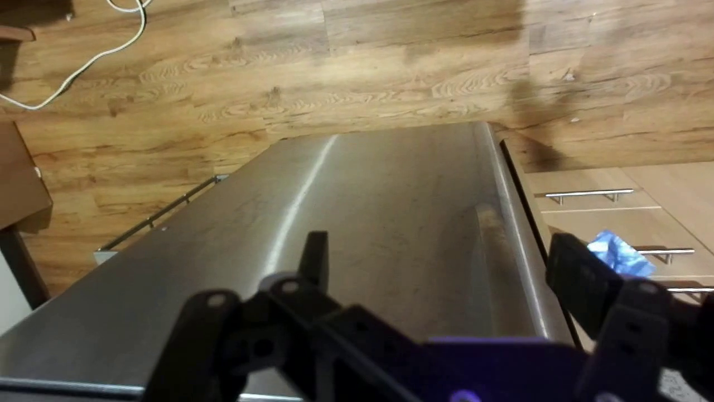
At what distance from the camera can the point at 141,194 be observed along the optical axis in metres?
1.623

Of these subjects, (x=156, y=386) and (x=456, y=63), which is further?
(x=456, y=63)

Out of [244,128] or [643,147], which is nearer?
[643,147]

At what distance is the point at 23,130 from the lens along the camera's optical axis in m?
1.631

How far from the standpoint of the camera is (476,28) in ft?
3.655

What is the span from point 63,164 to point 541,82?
178.6cm

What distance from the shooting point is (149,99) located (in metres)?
1.444

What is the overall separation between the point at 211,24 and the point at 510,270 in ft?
3.950

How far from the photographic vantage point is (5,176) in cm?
162.3

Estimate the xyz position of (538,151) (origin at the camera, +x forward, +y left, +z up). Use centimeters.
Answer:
(120.5, -52.3, 14.8)

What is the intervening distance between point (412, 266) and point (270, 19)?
3.287 ft

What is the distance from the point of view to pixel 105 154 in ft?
5.206

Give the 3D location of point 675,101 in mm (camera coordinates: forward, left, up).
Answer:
(1078, -829, 265)

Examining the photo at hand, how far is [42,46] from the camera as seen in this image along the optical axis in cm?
145.3

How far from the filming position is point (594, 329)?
0.130 m

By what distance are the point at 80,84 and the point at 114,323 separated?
1298 millimetres

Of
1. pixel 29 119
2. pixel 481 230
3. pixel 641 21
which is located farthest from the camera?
pixel 29 119

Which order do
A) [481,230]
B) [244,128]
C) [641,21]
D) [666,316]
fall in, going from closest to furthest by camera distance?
[666,316] → [481,230] → [641,21] → [244,128]

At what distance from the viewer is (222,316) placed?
0.101m

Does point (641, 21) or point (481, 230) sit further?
point (641, 21)

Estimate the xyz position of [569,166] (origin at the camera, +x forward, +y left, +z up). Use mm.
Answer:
(1202, -614, 105)

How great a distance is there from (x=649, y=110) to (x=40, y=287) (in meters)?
2.624

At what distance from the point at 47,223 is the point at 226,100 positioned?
3.667 feet
